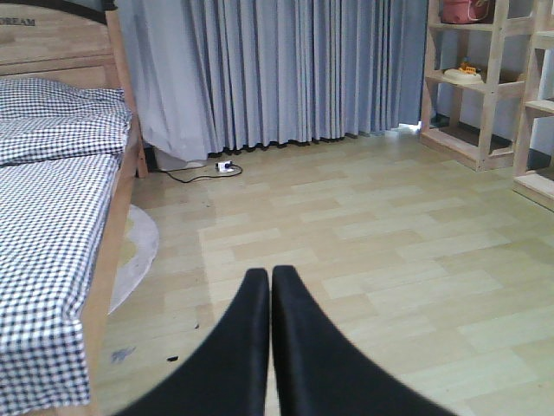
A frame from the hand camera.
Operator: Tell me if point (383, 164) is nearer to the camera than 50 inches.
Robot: no
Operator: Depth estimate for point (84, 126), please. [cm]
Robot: ~179.6 centimetres
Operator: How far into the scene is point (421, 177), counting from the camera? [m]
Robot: ~2.465 metres
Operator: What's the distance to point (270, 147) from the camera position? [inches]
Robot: ~123.6 inches
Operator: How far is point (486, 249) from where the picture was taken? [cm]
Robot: ~175.8 centimetres
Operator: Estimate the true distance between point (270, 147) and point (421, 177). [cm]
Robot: ~111.6 centimetres
